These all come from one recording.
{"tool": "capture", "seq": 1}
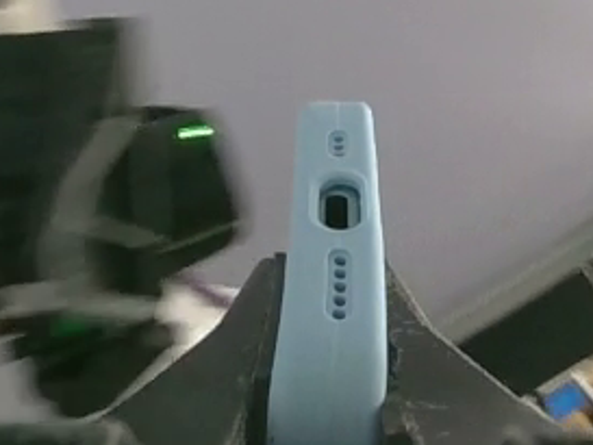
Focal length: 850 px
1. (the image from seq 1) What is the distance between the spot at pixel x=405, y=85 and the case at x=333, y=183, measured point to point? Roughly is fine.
Straight-line distance, the spot at pixel x=405, y=85 to the case at x=333, y=183: 74 cm.
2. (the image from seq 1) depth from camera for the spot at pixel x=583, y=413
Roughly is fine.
Relative to the camera, the spot at pixel x=583, y=413 sits at a depth of 439 cm.
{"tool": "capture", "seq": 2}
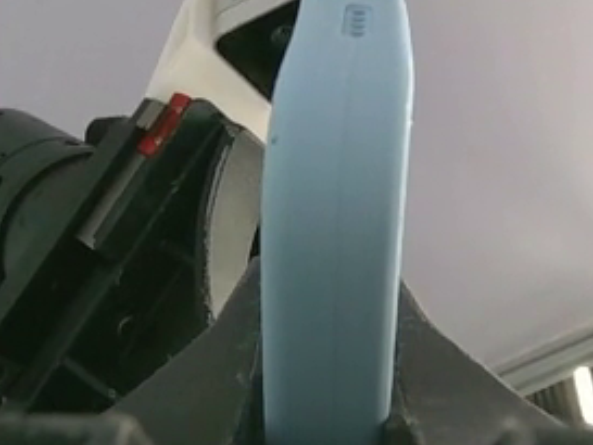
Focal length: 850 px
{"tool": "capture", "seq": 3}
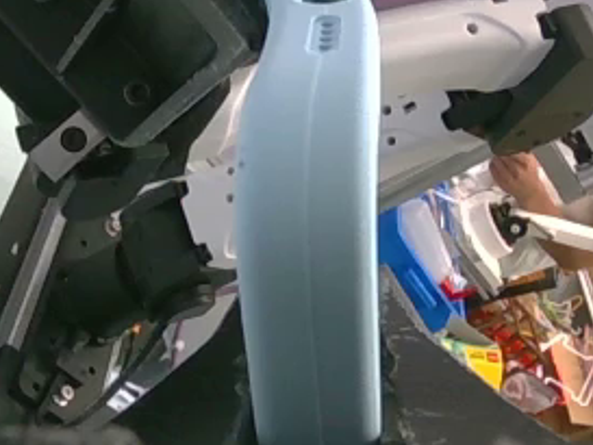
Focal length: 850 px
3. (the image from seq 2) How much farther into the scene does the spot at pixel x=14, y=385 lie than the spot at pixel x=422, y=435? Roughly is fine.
The depth of the spot at pixel x=14, y=385 exceeds that of the spot at pixel x=422, y=435 by 16 cm.
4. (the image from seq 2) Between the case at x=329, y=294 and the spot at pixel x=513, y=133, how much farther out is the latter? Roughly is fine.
Compared with the case at x=329, y=294, the spot at pixel x=513, y=133 is farther from the lens by 81 cm.
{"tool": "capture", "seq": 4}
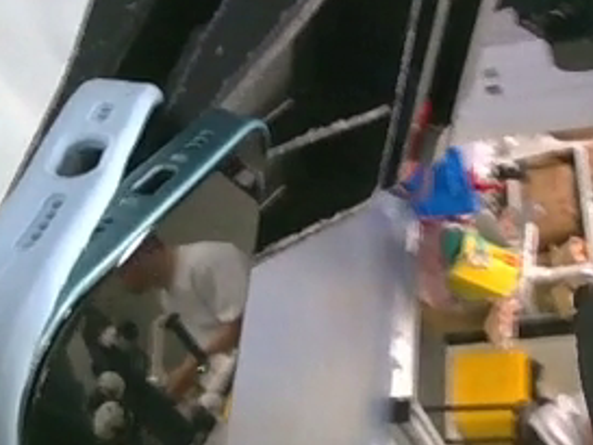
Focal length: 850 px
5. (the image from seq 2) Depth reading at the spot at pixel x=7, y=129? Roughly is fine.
From the lens, the spot at pixel x=7, y=129 is about 31 cm away.
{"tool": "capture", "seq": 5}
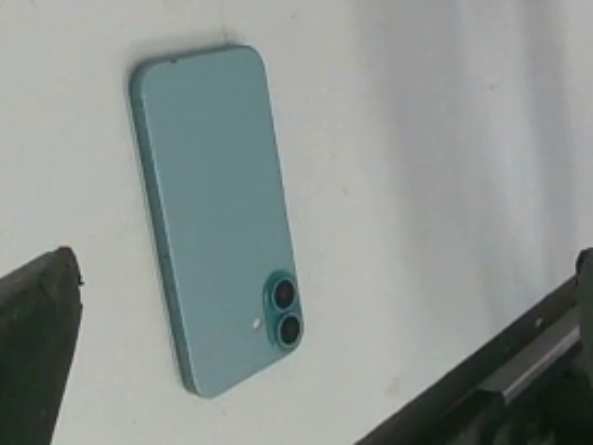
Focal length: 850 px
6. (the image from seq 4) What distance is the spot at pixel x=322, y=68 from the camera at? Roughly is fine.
From the lens, the spot at pixel x=322, y=68 is about 17 cm away.
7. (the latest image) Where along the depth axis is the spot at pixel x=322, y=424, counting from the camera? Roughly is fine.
The camera is separated from the spot at pixel x=322, y=424 by 44 cm.
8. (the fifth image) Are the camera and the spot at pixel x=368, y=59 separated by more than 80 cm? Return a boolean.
false
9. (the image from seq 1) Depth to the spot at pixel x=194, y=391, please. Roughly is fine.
The camera's distance to the spot at pixel x=194, y=391 comes out to 9 cm.
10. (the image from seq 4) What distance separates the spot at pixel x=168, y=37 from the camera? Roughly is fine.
The spot at pixel x=168, y=37 sits 15 cm from the camera.
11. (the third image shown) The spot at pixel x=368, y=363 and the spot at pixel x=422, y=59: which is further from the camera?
Between the spot at pixel x=368, y=363 and the spot at pixel x=422, y=59, the object deeper in the scene is the spot at pixel x=422, y=59.
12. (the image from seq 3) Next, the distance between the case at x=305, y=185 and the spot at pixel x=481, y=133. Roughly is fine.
Measured in 3D, the distance from the case at x=305, y=185 to the spot at pixel x=481, y=133 is 43 cm.
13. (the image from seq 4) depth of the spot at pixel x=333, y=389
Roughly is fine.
The camera sees the spot at pixel x=333, y=389 at a depth of 76 cm.
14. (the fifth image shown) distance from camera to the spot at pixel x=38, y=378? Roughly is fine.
The distance from the camera to the spot at pixel x=38, y=378 is 13 cm.
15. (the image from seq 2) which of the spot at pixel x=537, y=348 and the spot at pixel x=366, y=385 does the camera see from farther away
Of the spot at pixel x=537, y=348 and the spot at pixel x=366, y=385, the one farther from the camera is the spot at pixel x=537, y=348.
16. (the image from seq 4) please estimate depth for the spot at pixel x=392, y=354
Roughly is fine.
Along the camera's viewing axis, the spot at pixel x=392, y=354 is 93 cm out.
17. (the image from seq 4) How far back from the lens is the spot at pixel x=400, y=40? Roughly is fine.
Measured from the camera, the spot at pixel x=400, y=40 is 17 cm away.
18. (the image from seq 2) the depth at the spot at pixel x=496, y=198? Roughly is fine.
The camera is separated from the spot at pixel x=496, y=198 by 91 cm.
